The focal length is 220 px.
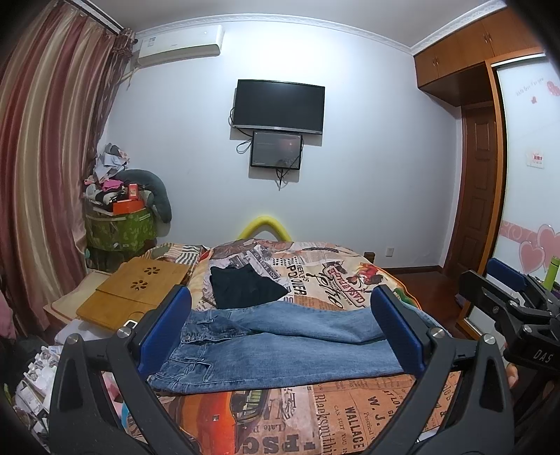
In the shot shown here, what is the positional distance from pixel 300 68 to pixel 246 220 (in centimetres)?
148.6

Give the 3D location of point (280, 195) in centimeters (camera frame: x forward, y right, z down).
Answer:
(184.4, -0.8, -25.7)

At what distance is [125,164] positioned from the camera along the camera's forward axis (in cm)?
157.1

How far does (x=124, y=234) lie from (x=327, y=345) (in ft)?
5.280

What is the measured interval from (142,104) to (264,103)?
121.2 centimetres

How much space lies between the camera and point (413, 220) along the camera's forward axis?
6.585ft

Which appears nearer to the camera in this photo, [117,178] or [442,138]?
[117,178]

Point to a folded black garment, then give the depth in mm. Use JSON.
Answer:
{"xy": [244, 288], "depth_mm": 767}

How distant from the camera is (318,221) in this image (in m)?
1.925

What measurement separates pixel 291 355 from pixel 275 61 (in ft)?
6.859

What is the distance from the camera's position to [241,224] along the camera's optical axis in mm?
1877

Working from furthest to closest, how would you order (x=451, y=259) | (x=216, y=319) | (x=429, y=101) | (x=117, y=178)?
(x=451, y=259) → (x=429, y=101) → (x=117, y=178) → (x=216, y=319)

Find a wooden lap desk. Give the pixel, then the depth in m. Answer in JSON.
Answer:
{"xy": [133, 294], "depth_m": 0.662}

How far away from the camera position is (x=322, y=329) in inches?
19.68

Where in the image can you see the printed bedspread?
(333,413)

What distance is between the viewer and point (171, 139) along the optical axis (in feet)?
5.359

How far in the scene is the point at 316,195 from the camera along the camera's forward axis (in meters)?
1.866

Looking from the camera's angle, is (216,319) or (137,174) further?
(137,174)

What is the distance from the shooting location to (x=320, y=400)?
253mm

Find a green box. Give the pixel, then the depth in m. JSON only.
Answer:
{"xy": [119, 228], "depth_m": 1.315}

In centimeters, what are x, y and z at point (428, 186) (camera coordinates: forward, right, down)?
(192.1, 160.2, -43.2)
